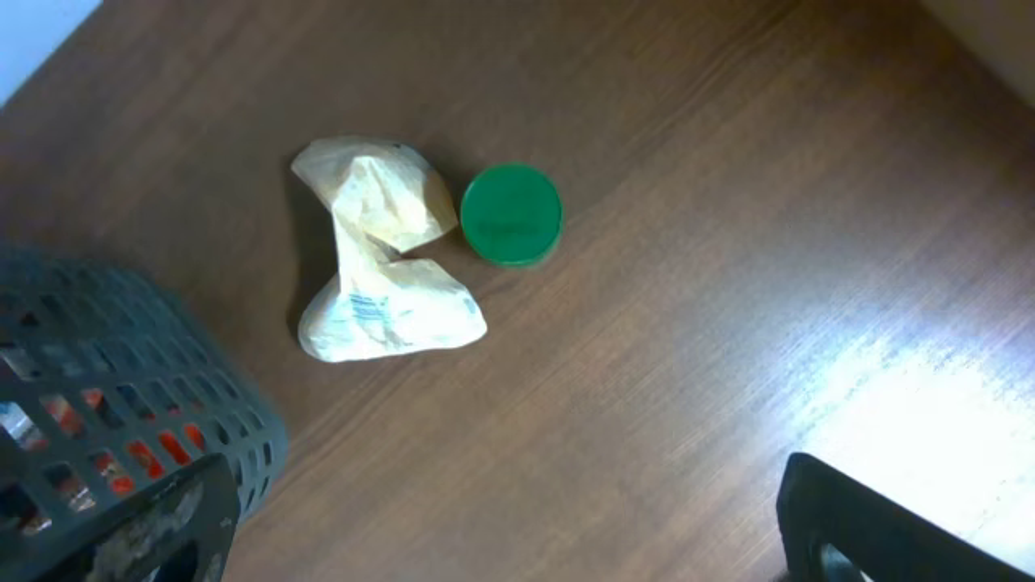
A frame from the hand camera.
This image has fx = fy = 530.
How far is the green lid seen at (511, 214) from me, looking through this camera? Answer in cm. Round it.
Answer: 34
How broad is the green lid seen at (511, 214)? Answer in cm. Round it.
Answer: 7
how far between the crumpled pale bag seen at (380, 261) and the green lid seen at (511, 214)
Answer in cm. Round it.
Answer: 10
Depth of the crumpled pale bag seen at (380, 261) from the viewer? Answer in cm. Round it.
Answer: 37
